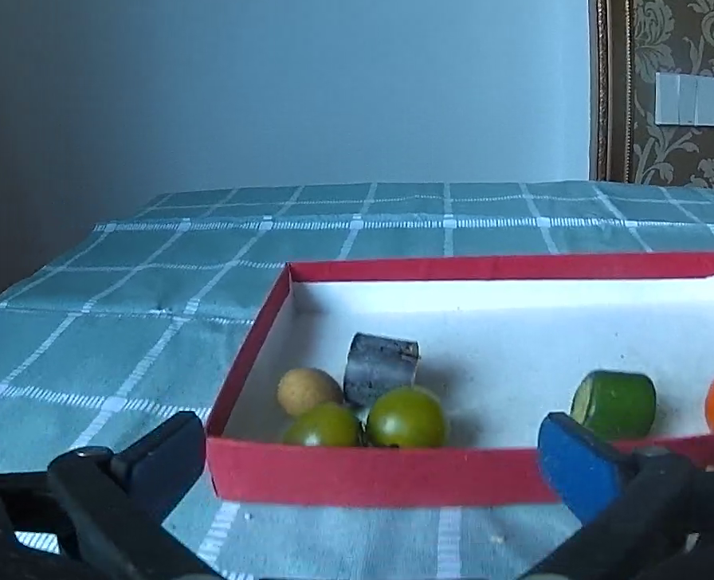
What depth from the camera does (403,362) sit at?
0.270 m

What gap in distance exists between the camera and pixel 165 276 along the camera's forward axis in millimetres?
478

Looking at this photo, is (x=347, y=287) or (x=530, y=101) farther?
(x=530, y=101)

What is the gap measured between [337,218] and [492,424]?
1.179 feet

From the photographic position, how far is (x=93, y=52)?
807mm

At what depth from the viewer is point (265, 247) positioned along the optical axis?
1.765 ft

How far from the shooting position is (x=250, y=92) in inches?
34.09

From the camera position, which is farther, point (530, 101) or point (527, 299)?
point (530, 101)

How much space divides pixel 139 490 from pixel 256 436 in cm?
16.7

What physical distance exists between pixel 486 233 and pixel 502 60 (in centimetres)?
48.2

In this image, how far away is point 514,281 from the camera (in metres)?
0.380

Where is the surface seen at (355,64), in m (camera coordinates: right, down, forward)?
(-0.004, -0.346, 0.867)

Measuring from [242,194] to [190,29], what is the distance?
0.306m

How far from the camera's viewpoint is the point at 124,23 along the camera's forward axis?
80.0cm

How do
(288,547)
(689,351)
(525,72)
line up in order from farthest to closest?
(525,72) > (689,351) > (288,547)

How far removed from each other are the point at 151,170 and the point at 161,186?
0.029 m

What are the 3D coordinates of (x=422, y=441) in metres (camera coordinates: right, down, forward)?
(0.026, 0.060, 0.231)

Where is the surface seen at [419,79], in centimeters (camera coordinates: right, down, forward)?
(9.7, -32.9, 88.6)

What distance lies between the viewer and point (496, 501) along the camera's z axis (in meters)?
0.220

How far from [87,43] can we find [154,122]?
0.172 metres

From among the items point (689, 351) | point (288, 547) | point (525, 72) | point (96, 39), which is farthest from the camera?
point (525, 72)

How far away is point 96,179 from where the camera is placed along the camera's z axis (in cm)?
87.8

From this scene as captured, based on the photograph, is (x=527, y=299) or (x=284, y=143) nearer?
(x=527, y=299)
